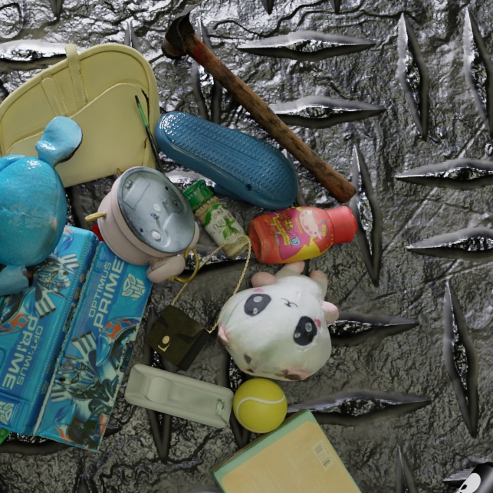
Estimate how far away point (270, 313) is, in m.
0.820
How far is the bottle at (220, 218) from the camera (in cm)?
91.2
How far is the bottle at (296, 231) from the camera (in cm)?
91.2
